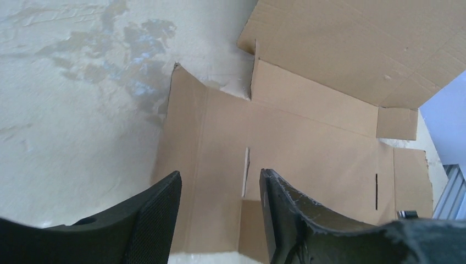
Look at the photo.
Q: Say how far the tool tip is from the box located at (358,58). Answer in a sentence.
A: The box located at (358,58) sits 30.3 centimetres from the gripper's fingertips.
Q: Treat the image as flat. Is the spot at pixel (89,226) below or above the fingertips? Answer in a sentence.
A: The spot at pixel (89,226) appears below the fingertips in the image.
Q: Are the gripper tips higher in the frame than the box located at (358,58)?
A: No.
